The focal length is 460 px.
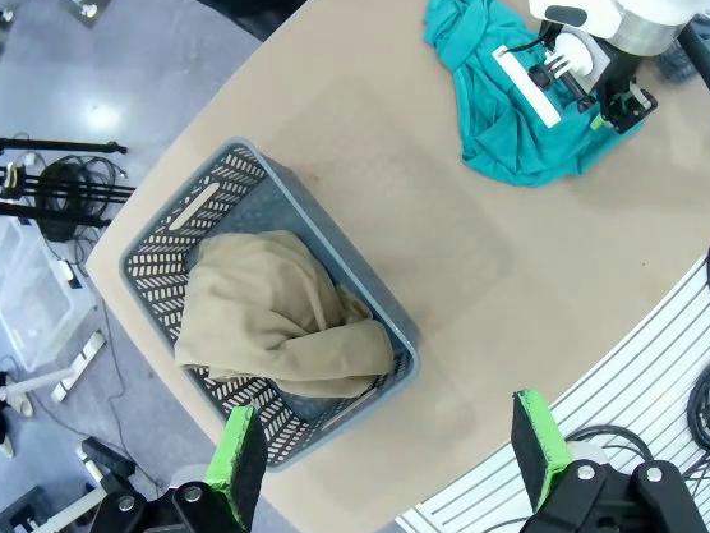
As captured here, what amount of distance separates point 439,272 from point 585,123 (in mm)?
242

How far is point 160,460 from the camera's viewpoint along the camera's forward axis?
1712 mm

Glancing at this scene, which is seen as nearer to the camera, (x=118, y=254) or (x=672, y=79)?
(x=672, y=79)

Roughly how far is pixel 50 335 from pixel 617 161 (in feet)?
6.704

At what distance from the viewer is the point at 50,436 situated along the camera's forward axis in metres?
1.900

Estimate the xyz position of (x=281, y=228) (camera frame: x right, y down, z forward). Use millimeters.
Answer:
(-93, -48, 577)

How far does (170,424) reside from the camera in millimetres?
1678

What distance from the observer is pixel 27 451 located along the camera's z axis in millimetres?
1980

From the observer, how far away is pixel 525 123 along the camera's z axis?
476 millimetres

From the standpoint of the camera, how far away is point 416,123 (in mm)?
533

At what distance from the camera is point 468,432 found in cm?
54.5

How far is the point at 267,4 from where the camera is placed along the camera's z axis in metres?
0.685

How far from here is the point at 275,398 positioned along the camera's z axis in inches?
23.05

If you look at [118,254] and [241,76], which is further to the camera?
[118,254]

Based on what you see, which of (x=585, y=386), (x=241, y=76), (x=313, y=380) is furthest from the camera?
(x=585, y=386)

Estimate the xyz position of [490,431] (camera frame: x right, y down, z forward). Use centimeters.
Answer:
(16.9, 20.8, 53.9)

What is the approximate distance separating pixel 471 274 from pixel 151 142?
1.494 m

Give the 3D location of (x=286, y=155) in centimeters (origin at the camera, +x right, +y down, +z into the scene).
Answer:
(-8.8, -14.1, 57.4)

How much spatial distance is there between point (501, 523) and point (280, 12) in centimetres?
96.6

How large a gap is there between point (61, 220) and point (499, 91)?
5.185 ft

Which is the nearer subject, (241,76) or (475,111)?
(475,111)

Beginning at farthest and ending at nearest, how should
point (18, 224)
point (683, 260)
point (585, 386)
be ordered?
point (18, 224) > point (585, 386) > point (683, 260)

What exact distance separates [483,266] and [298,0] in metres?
0.553
